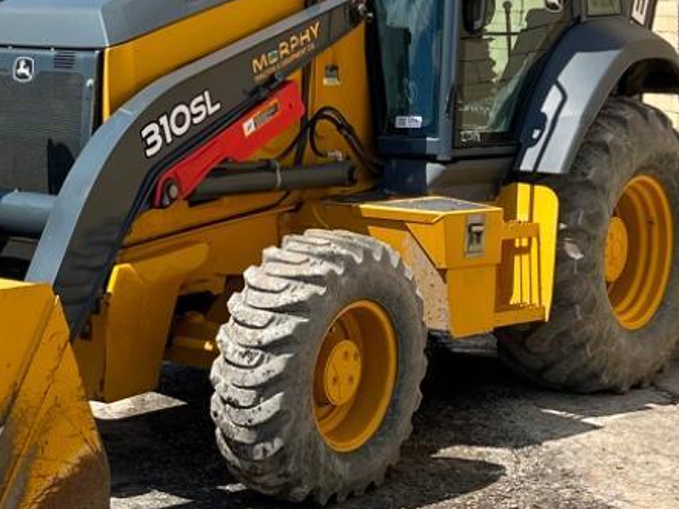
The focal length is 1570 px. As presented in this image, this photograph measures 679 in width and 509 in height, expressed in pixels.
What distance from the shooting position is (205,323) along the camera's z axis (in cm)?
540

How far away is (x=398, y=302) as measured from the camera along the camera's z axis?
5224 mm

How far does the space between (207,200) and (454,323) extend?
1.05m

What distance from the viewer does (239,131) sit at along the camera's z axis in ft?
17.5

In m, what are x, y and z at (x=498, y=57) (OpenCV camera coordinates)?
(0.63, -0.78, 6.29)

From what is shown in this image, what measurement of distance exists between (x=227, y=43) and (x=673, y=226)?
2.52m

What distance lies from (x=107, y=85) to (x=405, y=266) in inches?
46.5

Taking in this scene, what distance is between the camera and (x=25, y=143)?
5.21 metres

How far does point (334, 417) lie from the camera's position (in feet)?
17.1

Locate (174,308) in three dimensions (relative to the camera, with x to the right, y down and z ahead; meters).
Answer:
(-0.57, 0.19, 5.40)

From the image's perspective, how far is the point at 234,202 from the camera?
18.2ft

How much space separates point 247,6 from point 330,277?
1.17 meters

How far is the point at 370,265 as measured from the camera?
5.08 meters

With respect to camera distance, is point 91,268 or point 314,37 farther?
point 314,37

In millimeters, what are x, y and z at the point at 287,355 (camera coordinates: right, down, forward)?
(-159, 305, 4743)

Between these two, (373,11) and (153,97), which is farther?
(373,11)

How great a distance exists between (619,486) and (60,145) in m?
2.26

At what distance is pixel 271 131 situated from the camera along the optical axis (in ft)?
18.2

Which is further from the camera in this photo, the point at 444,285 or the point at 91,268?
the point at 444,285

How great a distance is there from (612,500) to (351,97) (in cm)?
175

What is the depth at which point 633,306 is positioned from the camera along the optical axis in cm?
705
